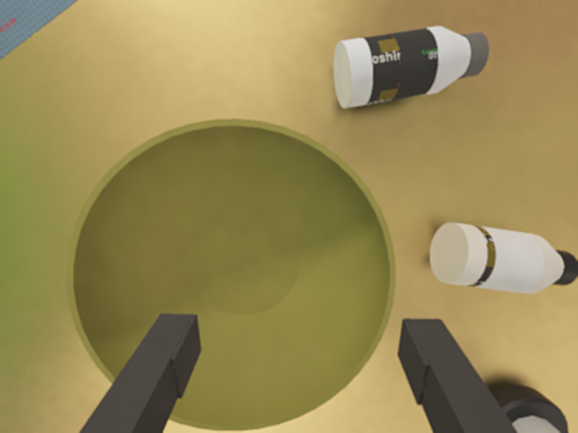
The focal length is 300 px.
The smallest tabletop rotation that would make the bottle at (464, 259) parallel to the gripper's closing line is 8°.
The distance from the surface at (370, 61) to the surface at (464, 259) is 158 mm.
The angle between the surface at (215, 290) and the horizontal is 0°.
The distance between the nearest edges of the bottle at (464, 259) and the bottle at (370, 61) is 103 mm.
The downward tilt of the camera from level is 81°.
